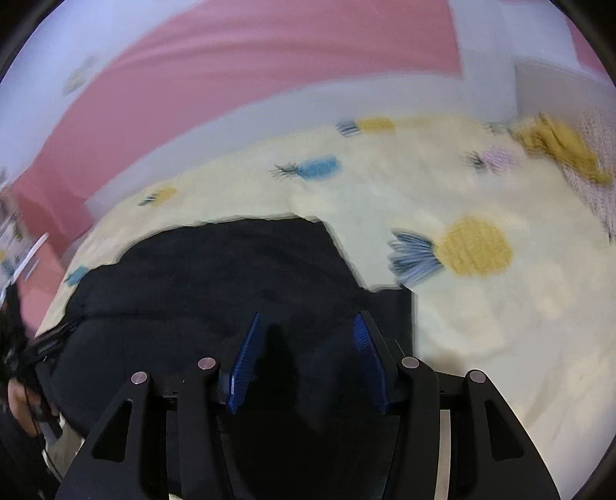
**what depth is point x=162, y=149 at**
27.3 inches

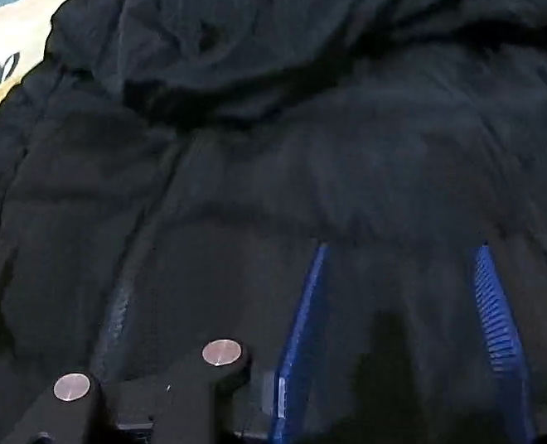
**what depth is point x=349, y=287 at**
6.9 inches

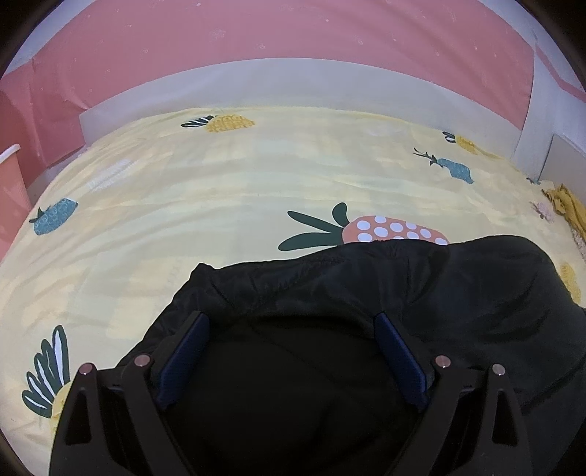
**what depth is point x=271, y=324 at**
4.6 inches

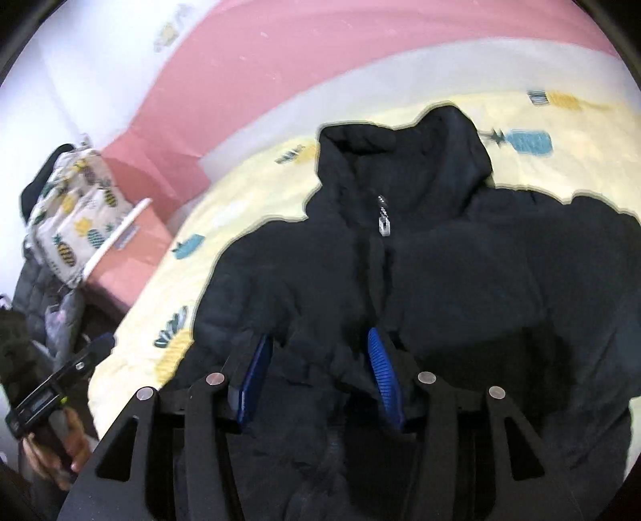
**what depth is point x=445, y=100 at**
18.0 inches

